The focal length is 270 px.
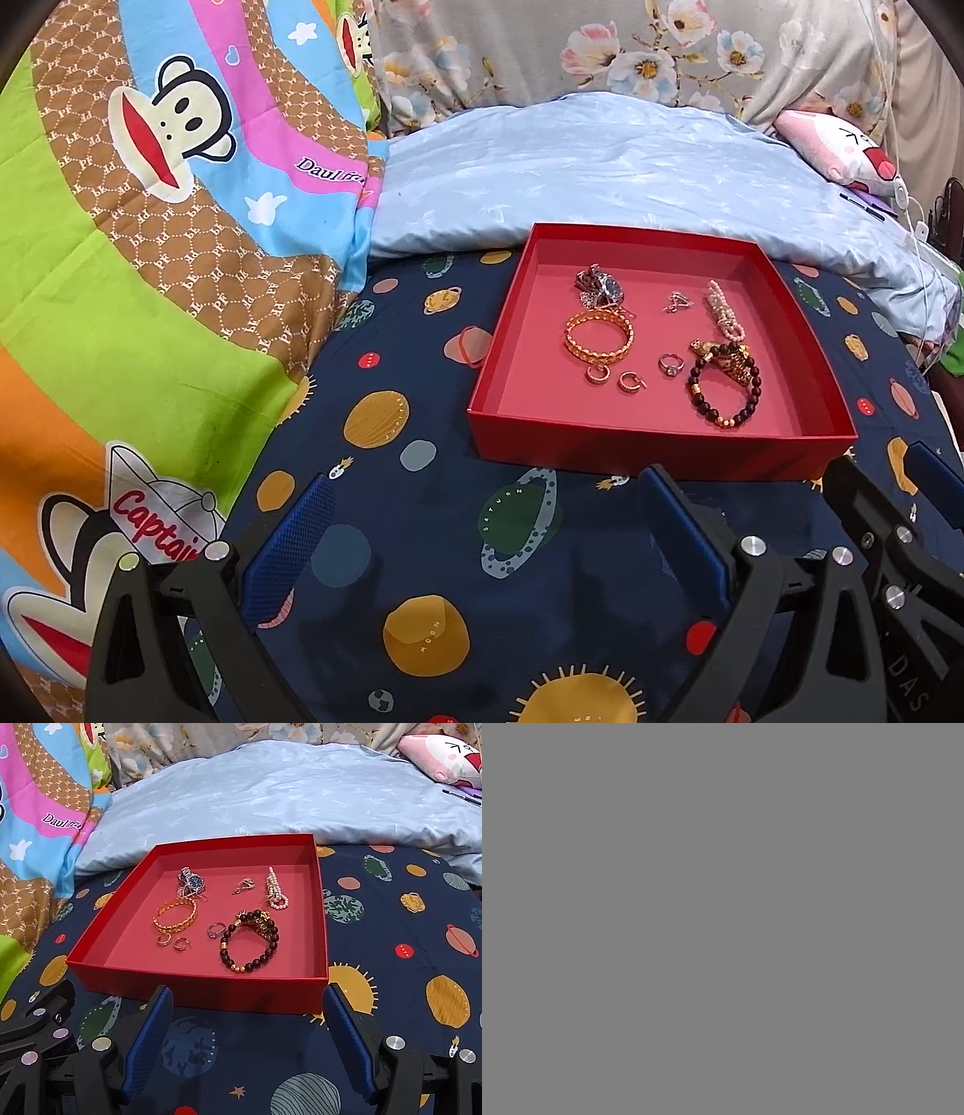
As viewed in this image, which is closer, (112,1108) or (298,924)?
(112,1108)

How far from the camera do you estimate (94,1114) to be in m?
0.044

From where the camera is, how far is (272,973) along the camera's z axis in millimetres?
242

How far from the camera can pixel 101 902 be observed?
393 mm

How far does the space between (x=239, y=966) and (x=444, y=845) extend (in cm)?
43.8

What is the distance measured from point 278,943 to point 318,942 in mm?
43

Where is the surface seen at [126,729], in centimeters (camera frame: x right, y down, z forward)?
(-49.8, -82.0, 87.2)

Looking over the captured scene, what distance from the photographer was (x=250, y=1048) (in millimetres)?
191

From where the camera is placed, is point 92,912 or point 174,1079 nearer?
point 174,1079

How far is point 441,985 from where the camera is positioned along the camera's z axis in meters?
0.195

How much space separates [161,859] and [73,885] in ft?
0.668

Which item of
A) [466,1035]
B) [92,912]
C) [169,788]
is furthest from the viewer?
[169,788]

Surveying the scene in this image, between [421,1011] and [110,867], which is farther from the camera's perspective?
[110,867]

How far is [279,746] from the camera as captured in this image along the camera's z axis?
3.055 ft

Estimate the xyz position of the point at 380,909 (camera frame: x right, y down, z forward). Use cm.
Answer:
(16.3, -1.2, 28.5)

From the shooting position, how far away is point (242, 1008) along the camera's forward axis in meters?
0.211

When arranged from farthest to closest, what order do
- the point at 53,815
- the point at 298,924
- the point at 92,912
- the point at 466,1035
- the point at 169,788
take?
the point at 169,788 > the point at 53,815 > the point at 92,912 > the point at 298,924 > the point at 466,1035

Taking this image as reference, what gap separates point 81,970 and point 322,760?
967mm

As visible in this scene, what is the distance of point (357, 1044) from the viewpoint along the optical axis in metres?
0.071

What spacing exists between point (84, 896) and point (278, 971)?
375mm

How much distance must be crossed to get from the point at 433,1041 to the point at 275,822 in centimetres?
38.4

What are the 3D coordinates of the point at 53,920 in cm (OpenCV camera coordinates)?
(-32.8, 0.1, 38.8)

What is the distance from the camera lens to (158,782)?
84.4 centimetres
